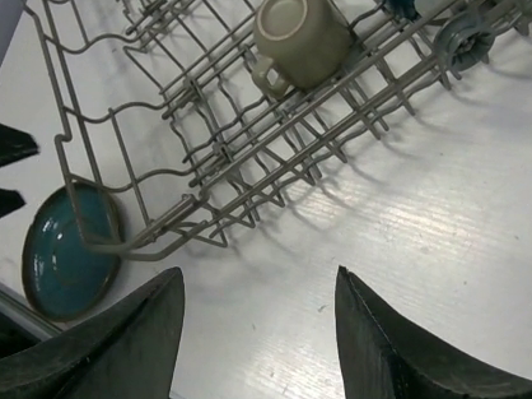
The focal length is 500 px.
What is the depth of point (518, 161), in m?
0.32
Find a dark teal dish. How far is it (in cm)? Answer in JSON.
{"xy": [68, 278], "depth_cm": 49.4}
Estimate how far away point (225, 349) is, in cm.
39.2
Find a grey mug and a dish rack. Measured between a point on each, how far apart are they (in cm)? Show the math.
Grey mug: pixel (303, 36), depth ~ 34.9 cm
Dish rack: pixel (172, 128), depth ~ 46.8 cm
Offset in the image plane ~ 12.3 cm
Depth offset = 46.8 - 34.9 = 11.9 cm
Straight-line distance = sqrt(offset in the image plane**2 + depth offset**2) = sqrt(12.3**2 + 11.9**2) = 17.1 cm
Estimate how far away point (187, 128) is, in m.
0.46
